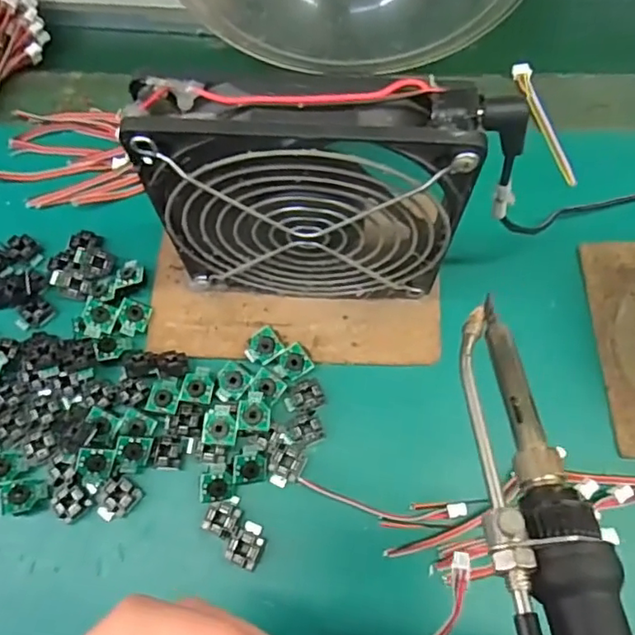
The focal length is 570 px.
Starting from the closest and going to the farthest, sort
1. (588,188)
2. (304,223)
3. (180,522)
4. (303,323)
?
(304,223) → (180,522) → (303,323) → (588,188)

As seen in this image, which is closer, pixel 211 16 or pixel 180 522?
pixel 180 522

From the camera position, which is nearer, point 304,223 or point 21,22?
point 304,223

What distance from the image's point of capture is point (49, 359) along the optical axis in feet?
0.86

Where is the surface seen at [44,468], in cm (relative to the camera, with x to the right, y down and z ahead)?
(-12.3, 6.8, 25.9)

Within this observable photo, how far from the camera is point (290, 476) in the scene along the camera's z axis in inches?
10.09

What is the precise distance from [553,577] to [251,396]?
0.15 m

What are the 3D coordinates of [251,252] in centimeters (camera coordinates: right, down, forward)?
(-2.9, -2.8, 25.0)

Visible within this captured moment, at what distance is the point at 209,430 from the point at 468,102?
0.17 m

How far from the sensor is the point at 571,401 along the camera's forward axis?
275 mm

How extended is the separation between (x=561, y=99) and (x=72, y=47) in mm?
306

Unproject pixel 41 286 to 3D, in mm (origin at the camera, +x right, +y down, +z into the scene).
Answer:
(-141, -16, 292)

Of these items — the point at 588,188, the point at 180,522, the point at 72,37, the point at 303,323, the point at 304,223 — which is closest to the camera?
the point at 304,223

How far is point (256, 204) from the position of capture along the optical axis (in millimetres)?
217

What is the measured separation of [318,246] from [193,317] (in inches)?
3.33

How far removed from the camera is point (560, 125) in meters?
0.33

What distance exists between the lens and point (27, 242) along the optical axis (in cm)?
30.2

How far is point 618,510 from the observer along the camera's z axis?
9.82 inches

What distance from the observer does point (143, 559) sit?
250 millimetres

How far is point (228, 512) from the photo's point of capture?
249mm

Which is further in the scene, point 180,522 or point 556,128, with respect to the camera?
point 556,128

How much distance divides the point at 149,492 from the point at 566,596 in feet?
0.60
